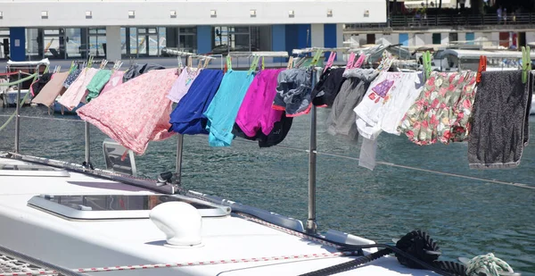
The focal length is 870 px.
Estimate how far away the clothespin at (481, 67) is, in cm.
494.5
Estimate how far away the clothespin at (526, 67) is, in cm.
457.8
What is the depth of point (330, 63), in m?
5.820
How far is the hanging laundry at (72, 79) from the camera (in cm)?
907.8
